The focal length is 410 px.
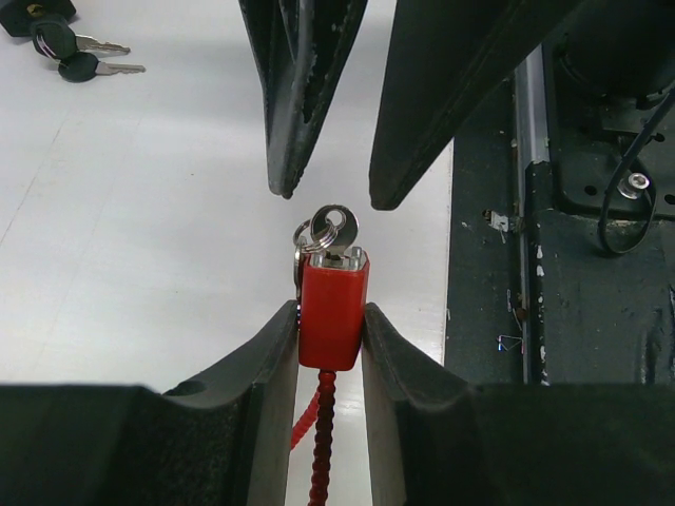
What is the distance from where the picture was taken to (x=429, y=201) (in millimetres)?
222

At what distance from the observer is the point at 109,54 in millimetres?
271

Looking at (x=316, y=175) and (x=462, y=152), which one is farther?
(x=462, y=152)

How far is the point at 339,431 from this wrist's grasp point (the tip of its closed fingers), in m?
0.06

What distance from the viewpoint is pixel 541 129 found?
0.24 meters

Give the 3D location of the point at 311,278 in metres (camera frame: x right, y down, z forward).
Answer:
(-0.008, 0.005, 0.112)

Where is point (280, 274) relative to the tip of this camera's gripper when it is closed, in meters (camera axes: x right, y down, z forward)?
(-0.027, -0.011, 0.058)

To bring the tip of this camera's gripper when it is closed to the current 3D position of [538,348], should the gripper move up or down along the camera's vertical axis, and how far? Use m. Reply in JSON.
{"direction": "down", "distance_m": 0.023}

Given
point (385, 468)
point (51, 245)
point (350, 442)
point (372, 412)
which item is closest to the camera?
point (385, 468)

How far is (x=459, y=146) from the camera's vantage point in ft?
0.84

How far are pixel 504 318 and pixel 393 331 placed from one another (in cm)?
12.2

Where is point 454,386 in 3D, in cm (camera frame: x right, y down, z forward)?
(2.1, 2.4, 7.6)

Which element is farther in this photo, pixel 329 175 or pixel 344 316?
pixel 329 175

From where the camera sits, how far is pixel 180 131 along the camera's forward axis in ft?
0.81

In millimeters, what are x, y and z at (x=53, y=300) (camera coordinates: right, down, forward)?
(-145, 21, 205)

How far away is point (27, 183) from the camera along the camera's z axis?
0.765ft

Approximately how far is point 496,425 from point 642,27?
24.5 cm

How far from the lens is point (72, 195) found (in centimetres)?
22.9

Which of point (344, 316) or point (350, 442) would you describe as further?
point (350, 442)

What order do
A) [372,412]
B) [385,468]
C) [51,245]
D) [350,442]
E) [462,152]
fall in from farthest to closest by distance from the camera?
[462,152], [51,245], [350,442], [372,412], [385,468]

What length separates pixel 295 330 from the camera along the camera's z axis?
12.0 centimetres

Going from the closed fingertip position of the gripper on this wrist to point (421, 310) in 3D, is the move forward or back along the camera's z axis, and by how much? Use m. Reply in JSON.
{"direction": "forward", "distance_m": 0.049}

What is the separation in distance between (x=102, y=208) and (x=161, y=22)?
150mm

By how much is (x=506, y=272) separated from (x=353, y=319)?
0.14m

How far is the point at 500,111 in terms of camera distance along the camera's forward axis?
0.27 m

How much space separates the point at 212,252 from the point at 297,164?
127 mm

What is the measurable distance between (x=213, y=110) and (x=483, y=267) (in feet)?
0.61
